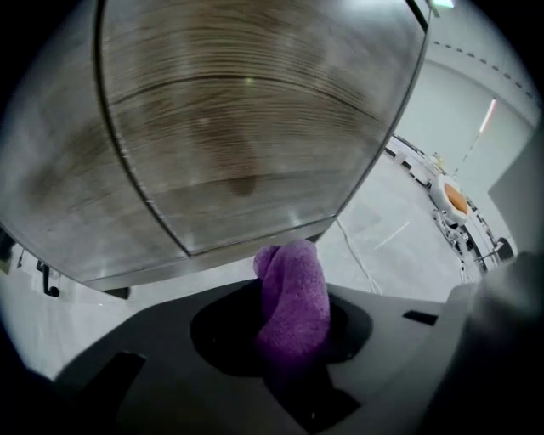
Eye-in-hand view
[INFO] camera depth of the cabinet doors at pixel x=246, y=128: 10.3 cm
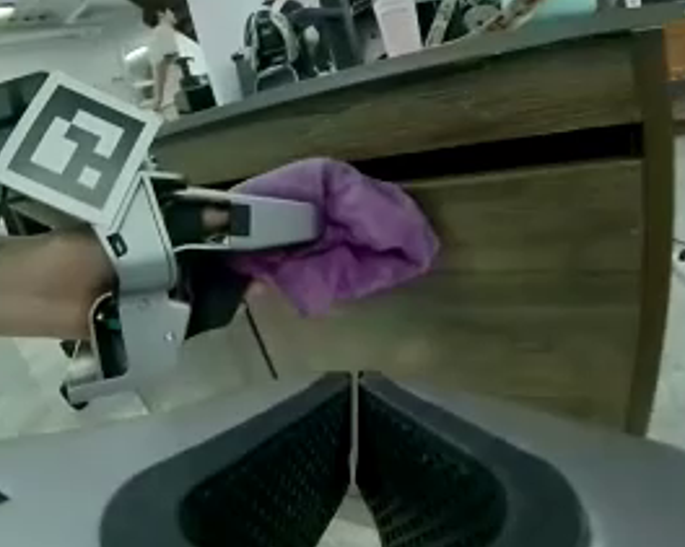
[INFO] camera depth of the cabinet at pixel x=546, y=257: 25.7 cm
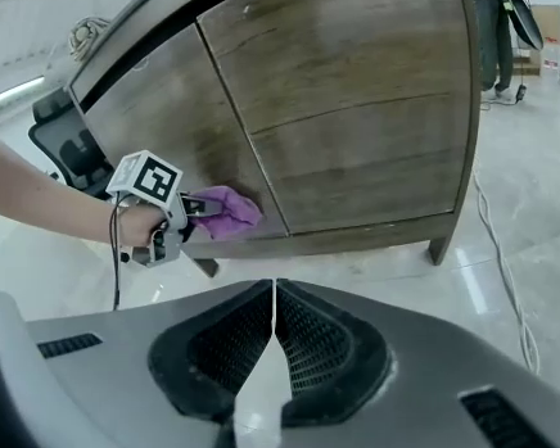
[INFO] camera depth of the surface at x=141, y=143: 33.4 cm
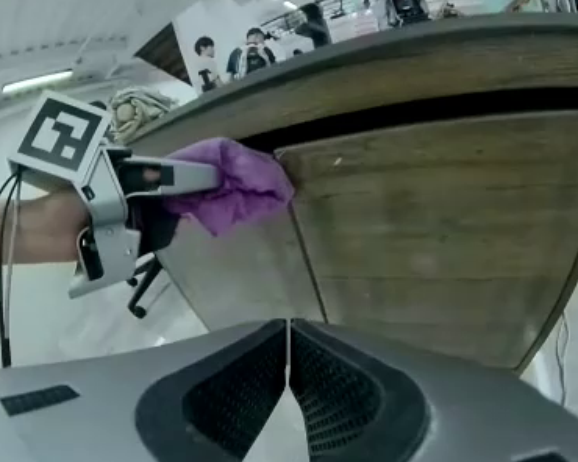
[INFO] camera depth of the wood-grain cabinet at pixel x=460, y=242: 24.3 cm
